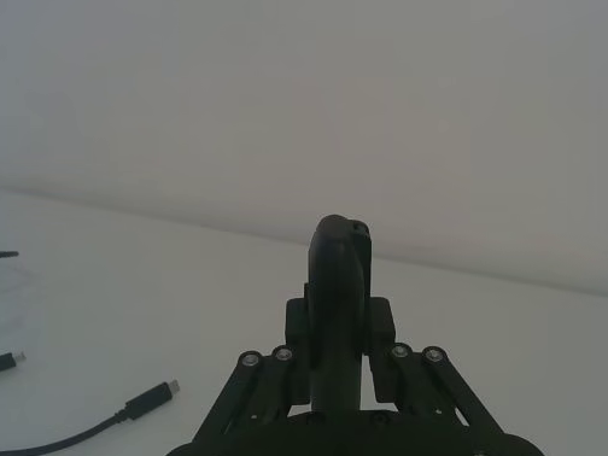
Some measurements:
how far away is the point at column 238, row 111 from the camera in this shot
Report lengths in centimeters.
Close to 46.5 cm.
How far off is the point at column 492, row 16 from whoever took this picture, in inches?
Roughly 13.7 in.
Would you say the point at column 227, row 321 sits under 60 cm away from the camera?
yes
